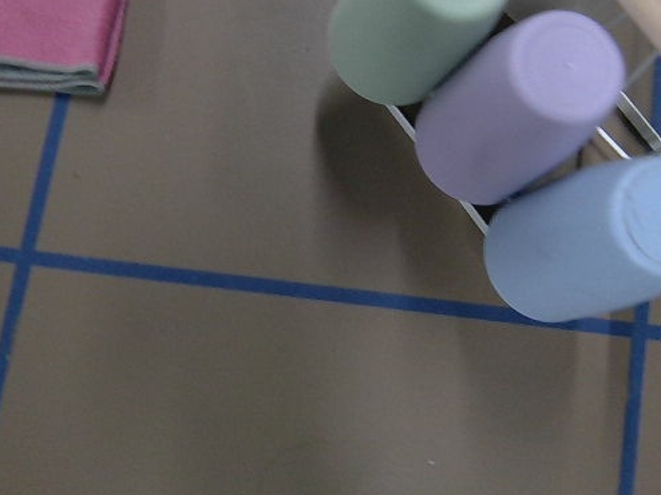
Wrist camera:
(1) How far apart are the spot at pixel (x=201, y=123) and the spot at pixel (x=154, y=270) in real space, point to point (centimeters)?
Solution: Best guess: 9.6 centimeters.
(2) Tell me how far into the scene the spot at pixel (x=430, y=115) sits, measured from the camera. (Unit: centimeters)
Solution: The depth is 28.7 centimeters.
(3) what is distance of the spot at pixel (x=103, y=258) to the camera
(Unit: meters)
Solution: About 0.386 meters.
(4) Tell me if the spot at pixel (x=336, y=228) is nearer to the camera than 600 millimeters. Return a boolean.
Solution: True
